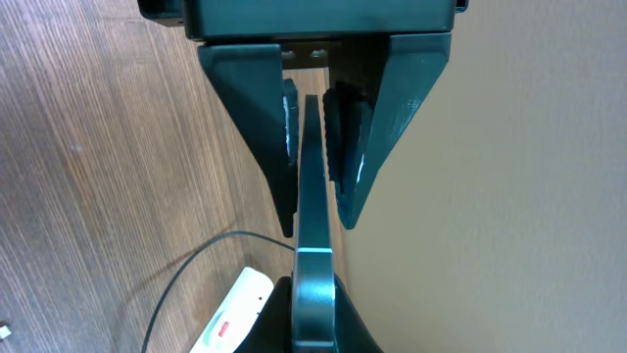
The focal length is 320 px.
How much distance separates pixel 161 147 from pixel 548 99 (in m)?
0.43

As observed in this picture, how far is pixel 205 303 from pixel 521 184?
1.401 feet

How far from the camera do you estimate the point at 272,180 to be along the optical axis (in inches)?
4.24

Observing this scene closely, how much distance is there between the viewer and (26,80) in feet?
0.81

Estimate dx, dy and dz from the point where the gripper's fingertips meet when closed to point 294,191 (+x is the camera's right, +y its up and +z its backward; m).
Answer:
(-0.005, 0.029, -0.017)

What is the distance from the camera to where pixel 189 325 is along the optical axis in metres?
0.38

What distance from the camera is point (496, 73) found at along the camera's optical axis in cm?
37.8

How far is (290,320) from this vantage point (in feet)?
0.23

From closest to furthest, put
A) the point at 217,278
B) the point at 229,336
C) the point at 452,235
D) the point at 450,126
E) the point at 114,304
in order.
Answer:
the point at 114,304, the point at 229,336, the point at 217,278, the point at 450,126, the point at 452,235

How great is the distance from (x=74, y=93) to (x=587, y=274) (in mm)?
590

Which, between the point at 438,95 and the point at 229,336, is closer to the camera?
the point at 229,336

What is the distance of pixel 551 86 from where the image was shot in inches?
13.75

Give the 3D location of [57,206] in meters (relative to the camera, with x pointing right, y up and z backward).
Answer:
(-0.217, -0.026, -0.269)

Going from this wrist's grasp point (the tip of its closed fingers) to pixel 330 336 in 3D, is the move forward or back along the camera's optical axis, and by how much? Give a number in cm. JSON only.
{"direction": "back", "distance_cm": 3.1}

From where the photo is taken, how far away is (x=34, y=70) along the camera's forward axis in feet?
0.82

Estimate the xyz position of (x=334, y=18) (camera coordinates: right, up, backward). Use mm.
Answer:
(6, 39, -78)

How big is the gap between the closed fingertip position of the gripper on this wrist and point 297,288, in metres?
0.03

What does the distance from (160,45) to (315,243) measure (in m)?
0.33

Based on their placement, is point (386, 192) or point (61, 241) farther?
point (386, 192)

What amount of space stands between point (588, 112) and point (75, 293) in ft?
1.78

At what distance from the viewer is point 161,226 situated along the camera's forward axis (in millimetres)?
343

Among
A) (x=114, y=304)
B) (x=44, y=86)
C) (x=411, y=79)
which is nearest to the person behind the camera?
(x=411, y=79)

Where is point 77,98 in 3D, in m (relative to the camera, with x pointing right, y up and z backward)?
(-0.202, 0.067, -0.273)

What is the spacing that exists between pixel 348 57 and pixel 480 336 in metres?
0.57

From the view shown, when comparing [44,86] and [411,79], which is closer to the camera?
[411,79]

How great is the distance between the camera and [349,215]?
0.418ft

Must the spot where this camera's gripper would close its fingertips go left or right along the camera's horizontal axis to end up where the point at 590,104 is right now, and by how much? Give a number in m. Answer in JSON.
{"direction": "right", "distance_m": 0.297}
